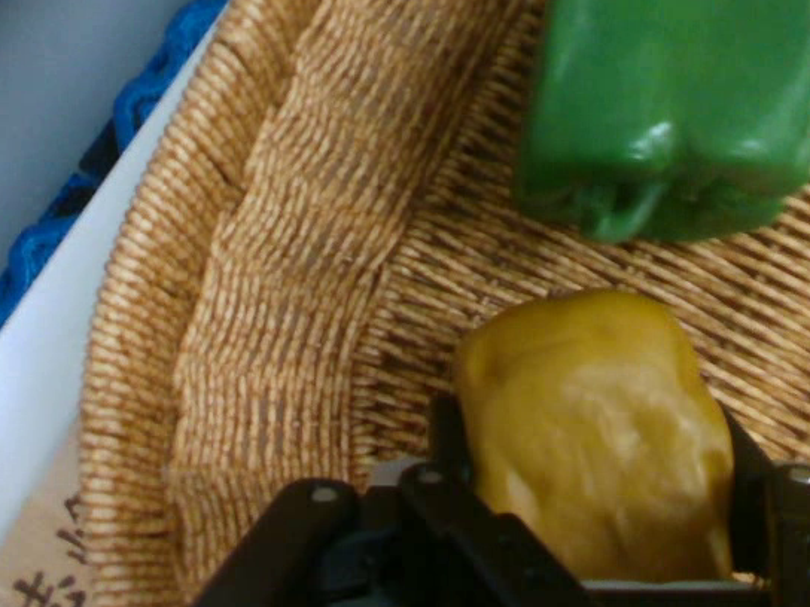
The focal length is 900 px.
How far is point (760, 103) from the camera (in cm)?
18.7
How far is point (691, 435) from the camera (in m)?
0.15
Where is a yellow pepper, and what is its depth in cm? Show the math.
Pixel: (575, 372)
Endpoints: (474, 471), (726, 420)
Apparent size = √((726 - 474)² + (471 - 420)²) = 257 px
Real size ≈ 4.4 cm
Depth = focal length · real size / apparent size = 900 · 4.4 / 257 = 15.4 cm
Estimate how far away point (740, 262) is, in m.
0.24
